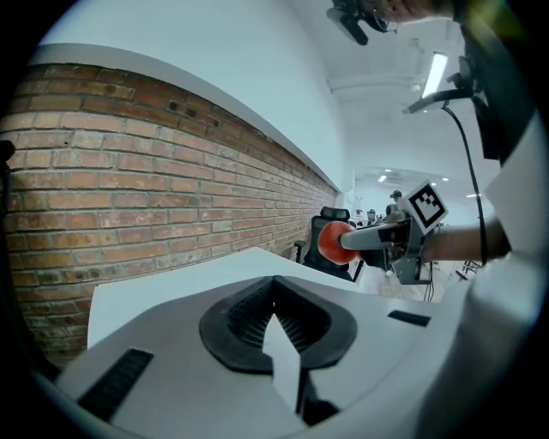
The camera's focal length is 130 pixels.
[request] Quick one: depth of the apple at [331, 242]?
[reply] 7.6 inches
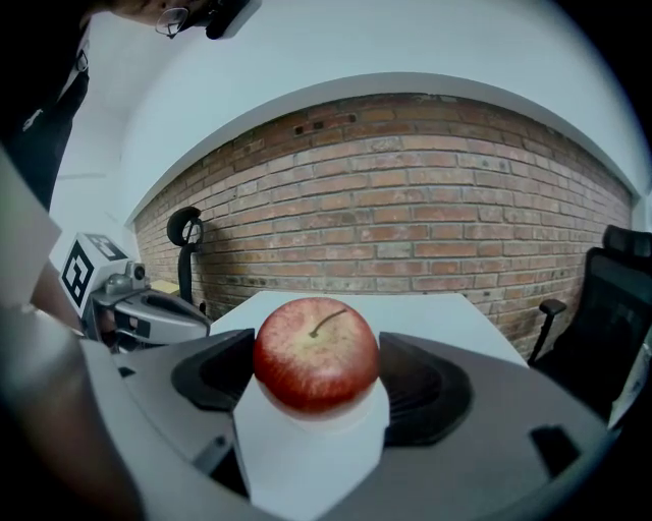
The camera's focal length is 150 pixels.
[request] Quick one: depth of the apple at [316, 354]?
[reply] 2.6 inches
